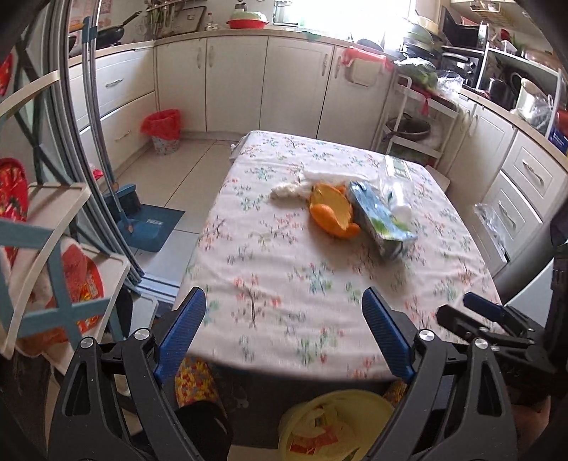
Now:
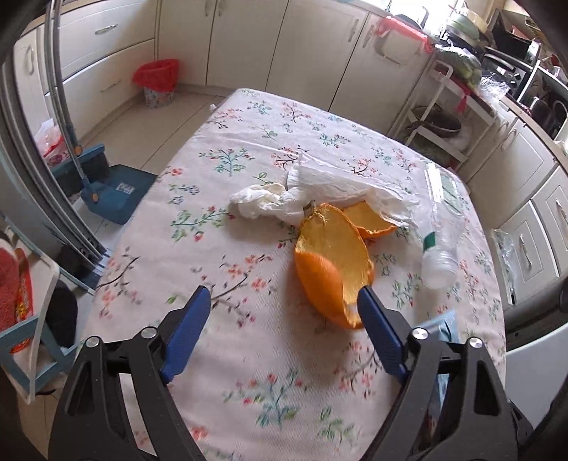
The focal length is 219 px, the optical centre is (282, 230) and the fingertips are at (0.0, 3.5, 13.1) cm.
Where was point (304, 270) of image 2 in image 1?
[317, 211]
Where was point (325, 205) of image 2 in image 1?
[320, 185]
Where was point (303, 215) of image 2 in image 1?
[311, 192]
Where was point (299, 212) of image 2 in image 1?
[309, 191]
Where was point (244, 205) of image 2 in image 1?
[280, 191]
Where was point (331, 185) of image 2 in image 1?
[324, 179]
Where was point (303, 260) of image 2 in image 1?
[314, 209]
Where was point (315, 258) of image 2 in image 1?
[322, 205]
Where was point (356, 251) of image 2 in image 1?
[342, 204]
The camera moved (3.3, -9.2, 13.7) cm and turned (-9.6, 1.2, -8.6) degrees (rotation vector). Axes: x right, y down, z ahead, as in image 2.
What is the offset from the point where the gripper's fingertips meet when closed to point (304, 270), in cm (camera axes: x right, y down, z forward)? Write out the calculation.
Same point in image 1: (317, 211)
Lens distortion: small
Without the rotation = (317, 211) rotated by (9.6, -1.2, 8.6) degrees = (319, 179)
Disparity in y = 179 − 270 = -91 px
Pixels from centre = 179 − 230 = -51 px
Depth = (focal length × move down − pixels from centre × move ahead) ÷ disparity = (219 × (-9.2) − (-51) × 13.7) ÷ (-91) = (-2014.8 − (-698.7)) ÷ (-91) = -1316.1 ÷ (-91) = 14.5 cm
Right of the camera = (x − centre x) × depth ÷ focal length = (304 − 282) × 14.5 ÷ 219 = 1.5 cm
Down from the camera = (y − centre y) × depth ÷ focal length = (270 − 230) × 14.5 ÷ 219 = 2.6 cm
Offset = (right, down, depth) − fingertips = (1.5, 2.6, 14.5) − (0.0, 3.5, 13.1) = (1.5, -0.9, 1.4) cm
Is that point where the fingertips would close? maybe
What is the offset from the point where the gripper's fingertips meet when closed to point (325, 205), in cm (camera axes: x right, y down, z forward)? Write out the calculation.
Same point in image 1: (320, 185)
Lens distortion: small
Without the rotation = (320, 185) rotated by (9.6, -1.2, 8.6) degrees = (326, 152)
Disparity in y = 152 − 205 = -53 px
Pixels from centre = 152 − 230 = -78 px
Depth = (focal length × move down − pixels from centre × move ahead) ÷ disparity = (219 × (-9.2) − (-78) × 13.7) ÷ (-53) = (-2014.8 − (-1068.6)) ÷ (-53) = -946.2 ÷ (-53) = 17.9 cm
Right of the camera = (x − centre x) × depth ÷ focal length = (325 − 282) × 17.9 ÷ 219 = 3.5 cm
Down from the camera = (y − centre y) × depth ÷ focal length = (205 − 230) × 17.9 ÷ 219 = -2.0 cm
Offset = (right, down, depth) − fingertips = (3.5, -2.0, 17.9) − (0.0, 3.5, 13.1) = (3.5, -5.5, 4.8) cm
Is that point where the fingertips would close? no
